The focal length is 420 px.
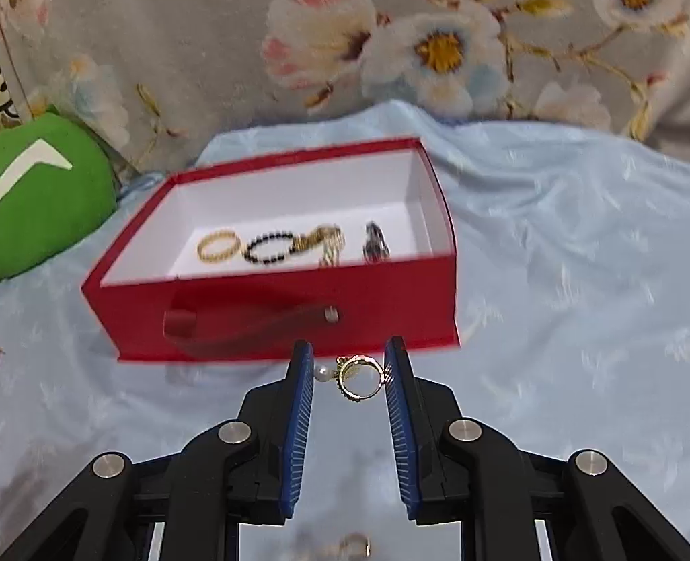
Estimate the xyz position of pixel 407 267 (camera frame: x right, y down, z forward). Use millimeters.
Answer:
(44, -9, 289)

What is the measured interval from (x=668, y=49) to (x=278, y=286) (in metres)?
0.625

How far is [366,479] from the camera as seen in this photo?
0.253 m

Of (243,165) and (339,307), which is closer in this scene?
(339,307)

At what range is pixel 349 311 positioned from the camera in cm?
31.7

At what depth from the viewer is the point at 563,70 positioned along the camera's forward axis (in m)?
0.490

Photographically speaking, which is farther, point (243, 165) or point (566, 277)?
point (243, 165)

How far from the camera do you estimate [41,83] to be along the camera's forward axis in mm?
582

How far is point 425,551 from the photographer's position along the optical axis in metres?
0.207

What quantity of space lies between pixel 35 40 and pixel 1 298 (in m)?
0.458

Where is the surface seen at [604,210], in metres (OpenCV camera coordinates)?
(0.318, -0.081, 0.436)

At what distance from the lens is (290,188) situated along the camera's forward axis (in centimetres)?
51.7

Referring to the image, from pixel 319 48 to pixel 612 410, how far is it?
559mm

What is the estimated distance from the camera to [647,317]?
1.005 ft

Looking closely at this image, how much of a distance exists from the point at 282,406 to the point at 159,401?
28.7cm

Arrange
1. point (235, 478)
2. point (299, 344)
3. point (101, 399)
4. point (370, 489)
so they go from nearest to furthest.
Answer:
point (235, 478), point (299, 344), point (370, 489), point (101, 399)

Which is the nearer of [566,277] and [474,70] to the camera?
[566,277]

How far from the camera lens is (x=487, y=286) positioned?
0.380 m

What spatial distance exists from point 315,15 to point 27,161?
551 millimetres

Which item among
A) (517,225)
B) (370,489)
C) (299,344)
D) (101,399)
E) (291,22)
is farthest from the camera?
(291,22)

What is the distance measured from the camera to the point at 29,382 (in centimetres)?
35.6

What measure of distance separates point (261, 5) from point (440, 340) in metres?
0.491

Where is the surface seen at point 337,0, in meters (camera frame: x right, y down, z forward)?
(-0.012, -0.372, 0.466)
